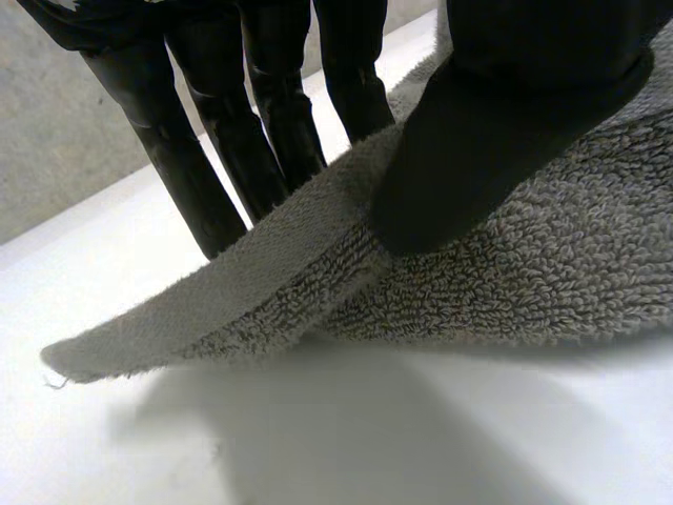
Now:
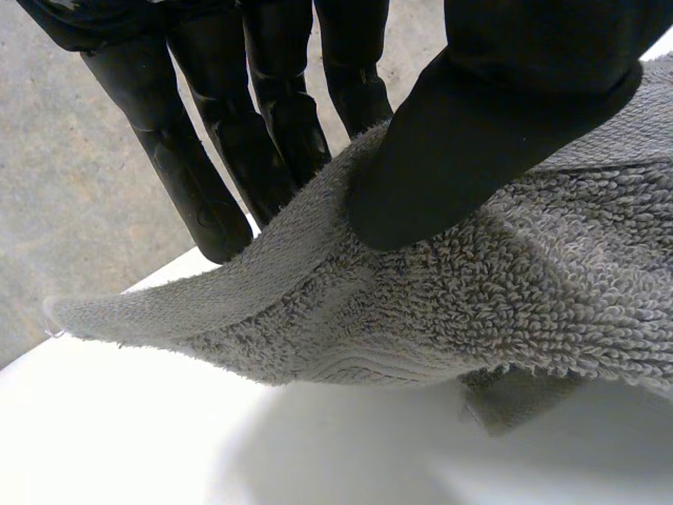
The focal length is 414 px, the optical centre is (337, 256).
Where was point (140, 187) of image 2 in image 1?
[66, 103]
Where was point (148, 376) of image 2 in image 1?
[65, 290]
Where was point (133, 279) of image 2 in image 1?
[61, 205]
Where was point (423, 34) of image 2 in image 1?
out of view
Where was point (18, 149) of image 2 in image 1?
out of view
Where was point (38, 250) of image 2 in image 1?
out of view
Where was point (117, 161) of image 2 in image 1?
[36, 70]
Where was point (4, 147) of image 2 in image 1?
out of view
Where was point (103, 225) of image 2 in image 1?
[24, 143]
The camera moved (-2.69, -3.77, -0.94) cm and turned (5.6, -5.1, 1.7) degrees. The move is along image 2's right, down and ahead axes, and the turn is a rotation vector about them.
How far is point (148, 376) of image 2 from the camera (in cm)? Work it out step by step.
Match in image 1: (65, 290)
Lens distortion: small
Without the rotation = (65, 290) rotated by (-5.6, 5.1, -1.7) degrees = (113, 336)
Disparity in y = 336 - 376 = -40 px
Pixels from centre = 336 - 256 = 80 px
Depth = (focal length * move down - pixels from centre * move ahead) / disparity = (414 * (-3.77) - 80 * (-0.94)) / (-40) = (-1560.78 - (-75.2)) / (-40) = -1485.58 / (-40) = 37.1 cm
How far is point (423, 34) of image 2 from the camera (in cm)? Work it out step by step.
Match in image 1: out of view, so can't triangulate
Depth by eye ≈ 73.5 cm
